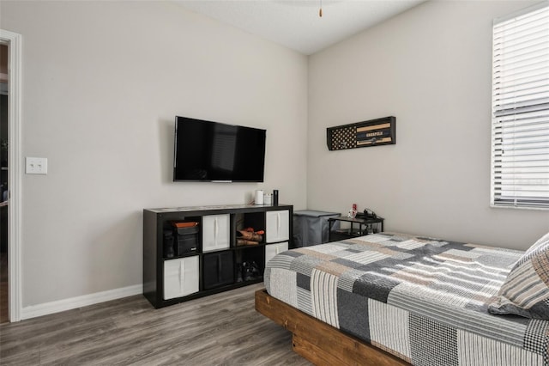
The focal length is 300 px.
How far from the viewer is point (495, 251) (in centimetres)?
215

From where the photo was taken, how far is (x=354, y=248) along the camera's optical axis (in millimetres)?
2197

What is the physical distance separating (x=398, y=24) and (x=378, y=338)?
10.1 ft

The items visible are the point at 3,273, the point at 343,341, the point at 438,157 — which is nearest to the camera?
the point at 343,341

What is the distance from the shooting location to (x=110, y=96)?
2.65 meters

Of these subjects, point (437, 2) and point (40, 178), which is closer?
point (40, 178)

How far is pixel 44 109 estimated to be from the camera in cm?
234

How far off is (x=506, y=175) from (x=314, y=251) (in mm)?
1730

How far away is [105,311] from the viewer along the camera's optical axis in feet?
7.86

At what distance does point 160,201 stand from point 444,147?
9.05 feet

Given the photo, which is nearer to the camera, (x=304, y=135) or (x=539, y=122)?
(x=539, y=122)

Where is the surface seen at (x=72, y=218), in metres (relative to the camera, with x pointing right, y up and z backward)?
(-1.67, -0.29, -2.46)

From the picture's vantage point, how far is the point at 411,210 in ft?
9.91

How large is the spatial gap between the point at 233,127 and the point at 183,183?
82 centimetres

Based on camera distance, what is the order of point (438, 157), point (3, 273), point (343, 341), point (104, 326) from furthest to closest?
point (3, 273) → point (438, 157) → point (104, 326) → point (343, 341)

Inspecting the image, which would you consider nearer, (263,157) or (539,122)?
(539,122)

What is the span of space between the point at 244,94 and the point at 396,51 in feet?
5.67

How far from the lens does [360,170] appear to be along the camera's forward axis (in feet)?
11.4

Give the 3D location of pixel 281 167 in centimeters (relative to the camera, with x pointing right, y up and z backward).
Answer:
(10, 20, -392)

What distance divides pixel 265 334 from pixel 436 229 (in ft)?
6.19

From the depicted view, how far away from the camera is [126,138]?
2730mm

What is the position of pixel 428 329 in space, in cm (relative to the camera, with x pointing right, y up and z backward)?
(62, -59, -120)

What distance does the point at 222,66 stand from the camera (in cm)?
336
